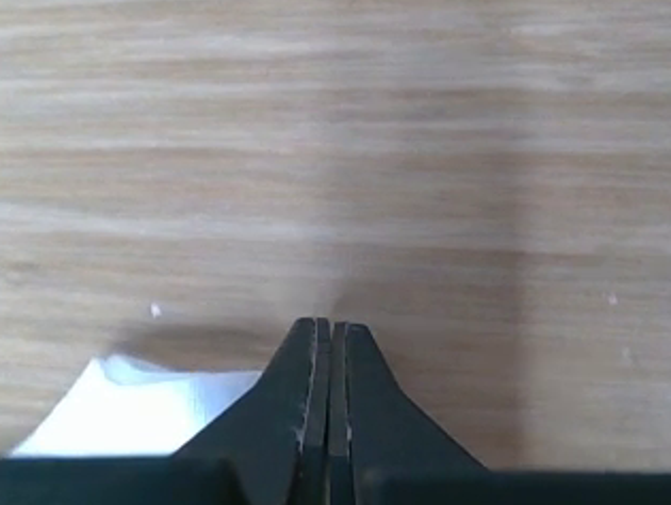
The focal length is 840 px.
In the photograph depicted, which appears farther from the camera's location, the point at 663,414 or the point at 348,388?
the point at 663,414

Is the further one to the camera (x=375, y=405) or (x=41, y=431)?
(x=41, y=431)

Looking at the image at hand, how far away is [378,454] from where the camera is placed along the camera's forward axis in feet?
0.284

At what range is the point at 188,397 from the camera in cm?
16.1

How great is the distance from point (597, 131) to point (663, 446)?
54mm

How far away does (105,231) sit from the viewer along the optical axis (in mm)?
167

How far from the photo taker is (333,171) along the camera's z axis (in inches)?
5.99

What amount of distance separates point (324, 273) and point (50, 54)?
71 millimetres

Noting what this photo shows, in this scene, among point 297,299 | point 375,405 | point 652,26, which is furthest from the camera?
point 297,299

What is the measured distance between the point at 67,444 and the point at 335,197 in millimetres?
76

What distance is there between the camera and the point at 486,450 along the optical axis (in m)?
0.149

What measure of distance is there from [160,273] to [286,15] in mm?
55

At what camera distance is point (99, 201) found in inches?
6.57

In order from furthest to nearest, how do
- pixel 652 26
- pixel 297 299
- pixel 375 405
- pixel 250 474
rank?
pixel 297 299 > pixel 652 26 > pixel 375 405 > pixel 250 474

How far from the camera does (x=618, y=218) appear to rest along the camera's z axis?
0.454 ft

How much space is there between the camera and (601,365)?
0.142m

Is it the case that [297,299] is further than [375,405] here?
Yes

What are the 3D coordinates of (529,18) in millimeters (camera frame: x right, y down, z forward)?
(33, -39, 139)

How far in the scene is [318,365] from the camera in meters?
0.120

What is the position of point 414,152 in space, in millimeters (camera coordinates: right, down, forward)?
(14, -18, 147)

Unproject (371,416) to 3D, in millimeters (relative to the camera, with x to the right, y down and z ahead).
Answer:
(4, 19, 99)

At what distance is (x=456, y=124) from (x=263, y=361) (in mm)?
57
